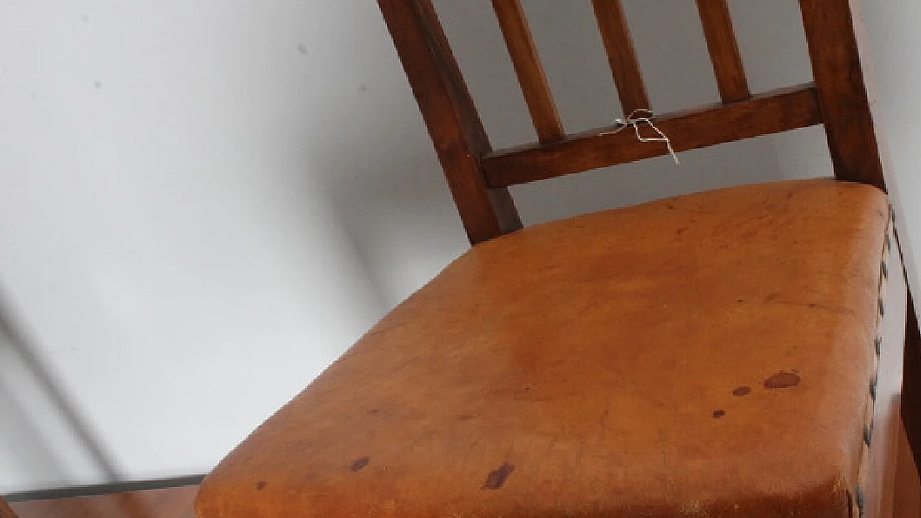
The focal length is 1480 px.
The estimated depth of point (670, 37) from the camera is 142.0 cm.
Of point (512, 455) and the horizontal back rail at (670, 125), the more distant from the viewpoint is the horizontal back rail at (670, 125).
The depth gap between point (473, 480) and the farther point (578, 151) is 33.4 cm.
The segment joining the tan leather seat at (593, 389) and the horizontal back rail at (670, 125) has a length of 33.7 cm.
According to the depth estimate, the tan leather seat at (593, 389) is 97.2 cm from the camera.
